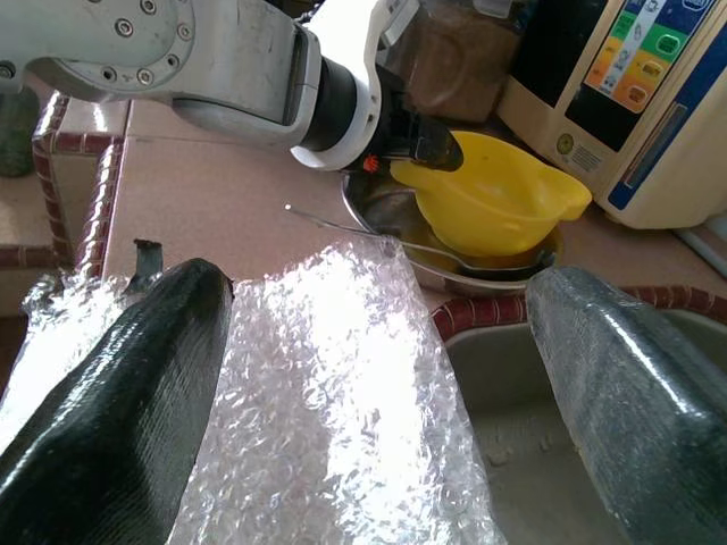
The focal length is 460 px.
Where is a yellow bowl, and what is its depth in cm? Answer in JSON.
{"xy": [541, 195], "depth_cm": 33.3}
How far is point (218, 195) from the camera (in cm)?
32.4
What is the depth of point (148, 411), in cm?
6.1
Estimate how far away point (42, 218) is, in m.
0.435
